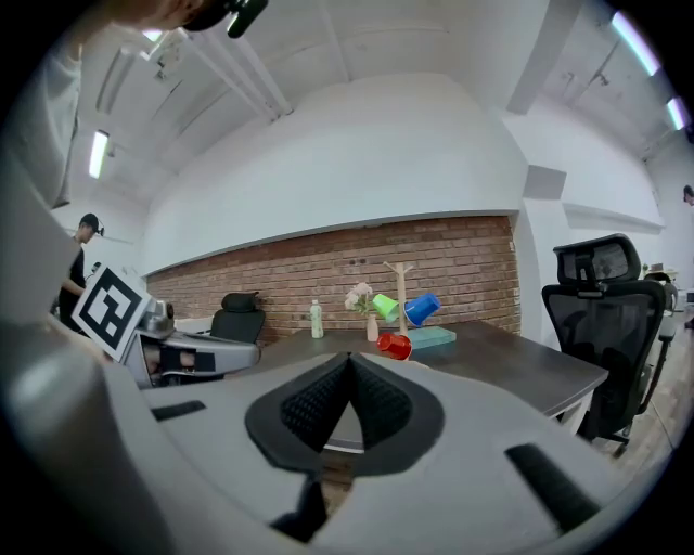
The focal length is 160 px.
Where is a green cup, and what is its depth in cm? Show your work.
Position in the image: (386, 307)
Edge pixels: (376, 295), (397, 318)
Span in pixels = √((397 - 376)² + (318 - 295)²) = 31 px
Real span ≈ 9.7 cm
Distance = focal length · real span / span in pixels = 160 · 9.7 / 31 = 50.1 cm
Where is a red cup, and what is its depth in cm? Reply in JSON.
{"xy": [396, 346], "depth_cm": 38.1}
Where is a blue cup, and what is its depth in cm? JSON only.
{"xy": [418, 309], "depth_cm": 39.4}
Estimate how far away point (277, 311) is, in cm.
119.9
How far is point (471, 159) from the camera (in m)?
0.80
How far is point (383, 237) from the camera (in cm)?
104.8
